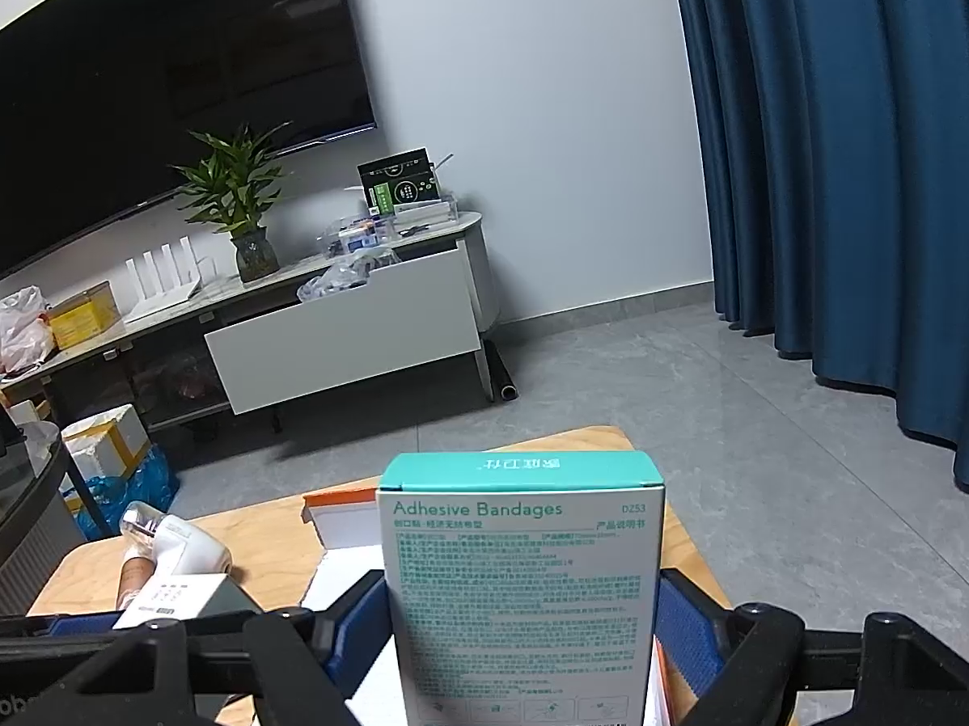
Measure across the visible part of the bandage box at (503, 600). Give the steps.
Physical span ≈ 6.1 cm
Endpoints: (391, 600), (657, 600)
Apparent span = 657 − 391 = 266 px
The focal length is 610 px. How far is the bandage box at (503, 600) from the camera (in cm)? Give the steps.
Distance from the camera = focal length × physical span / apparent span = 610 × 6.1 / 266 = 14.0 cm
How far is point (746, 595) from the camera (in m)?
0.81
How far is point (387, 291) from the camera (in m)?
1.25
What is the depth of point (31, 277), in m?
1.44
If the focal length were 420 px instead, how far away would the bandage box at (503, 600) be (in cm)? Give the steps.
Distance from the camera = focal length × physical span / apparent span = 420 × 6.1 / 266 = 9.6 cm
